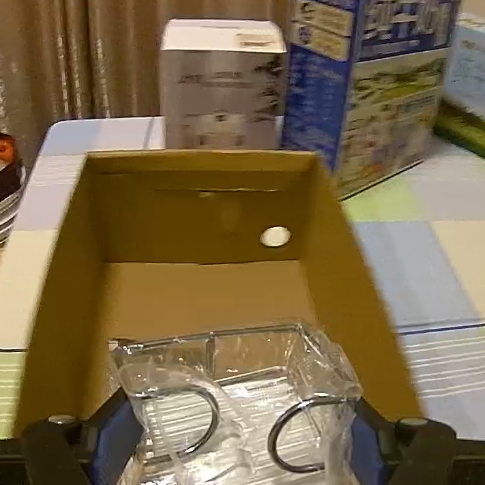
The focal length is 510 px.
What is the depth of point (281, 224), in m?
0.494
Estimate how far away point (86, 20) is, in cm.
137.6
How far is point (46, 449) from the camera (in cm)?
8.6
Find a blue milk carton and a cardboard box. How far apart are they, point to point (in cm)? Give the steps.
Blue milk carton: at (370, 31), depth ≈ 47.2 cm
Cardboard box: at (222, 71), depth ≈ 52.5 cm
Difference across the image ≈ 15.7 cm
Depth difference = 52.5 − 47.2 = 5.3 cm
Distance = √(difference across the image² + depth difference²) = √(15.7² + 5.3²) = 16.6 cm
